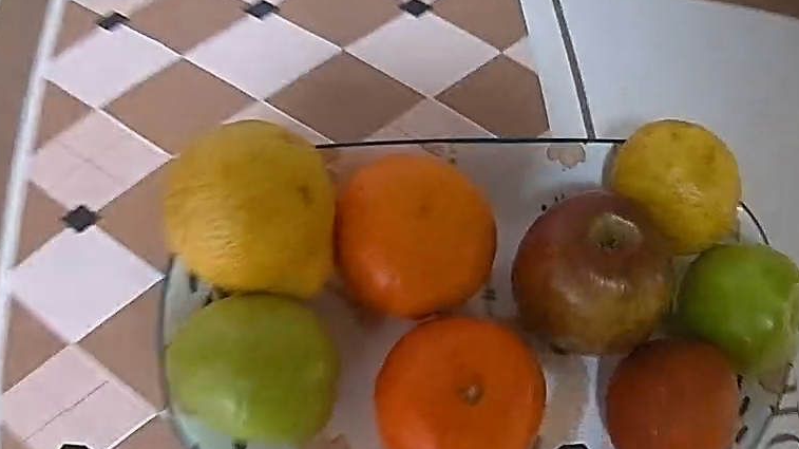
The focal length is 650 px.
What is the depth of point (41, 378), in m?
0.27
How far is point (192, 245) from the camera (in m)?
0.22
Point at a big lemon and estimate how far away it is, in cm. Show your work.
Pixel: (248, 202)
Endpoints: (163, 204), (333, 211)
Span in the image = √((333 - 163)² + (211 - 204)²) = 170 px
Real span ≈ 5.9 cm
Distance = focal length · real span / span in the image = 650 · 5.9 / 170 = 22.6 cm
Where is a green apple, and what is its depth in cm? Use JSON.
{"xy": [740, 293], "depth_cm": 21.6}
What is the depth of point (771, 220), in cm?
29.1
